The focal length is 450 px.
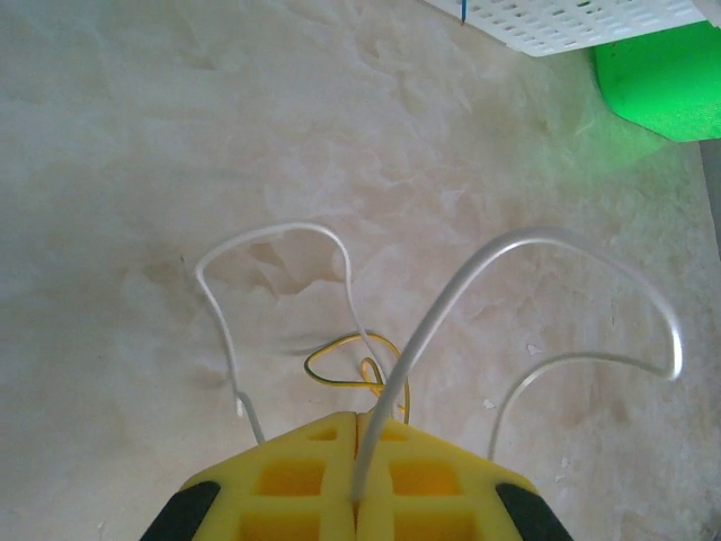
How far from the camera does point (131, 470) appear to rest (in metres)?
0.13

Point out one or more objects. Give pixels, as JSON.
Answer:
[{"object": "white cable", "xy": [552, 232]}, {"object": "yellow cable", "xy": [374, 367]}]

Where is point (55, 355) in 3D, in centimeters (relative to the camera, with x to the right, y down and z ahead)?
(-8.0, 2.2, 11.8)

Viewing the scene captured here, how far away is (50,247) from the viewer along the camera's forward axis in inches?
4.75

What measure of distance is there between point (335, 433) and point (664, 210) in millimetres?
471

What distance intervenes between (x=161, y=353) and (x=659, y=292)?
15.84 inches

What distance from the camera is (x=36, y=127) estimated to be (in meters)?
0.12

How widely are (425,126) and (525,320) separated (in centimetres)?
12.4

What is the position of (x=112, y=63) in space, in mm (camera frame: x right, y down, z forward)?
(-75, -65, 136)

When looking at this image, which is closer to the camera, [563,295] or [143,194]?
[143,194]

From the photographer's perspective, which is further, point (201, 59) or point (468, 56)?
point (468, 56)

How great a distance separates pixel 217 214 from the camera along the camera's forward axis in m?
0.15

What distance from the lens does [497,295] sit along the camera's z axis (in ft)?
0.80

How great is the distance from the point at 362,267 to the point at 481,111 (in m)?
0.14

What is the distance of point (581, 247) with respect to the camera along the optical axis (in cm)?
29.7

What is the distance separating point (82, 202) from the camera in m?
0.13

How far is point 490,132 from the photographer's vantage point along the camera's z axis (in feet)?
0.85

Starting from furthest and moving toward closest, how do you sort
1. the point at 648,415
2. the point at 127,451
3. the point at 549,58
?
1. the point at 648,415
2. the point at 549,58
3. the point at 127,451
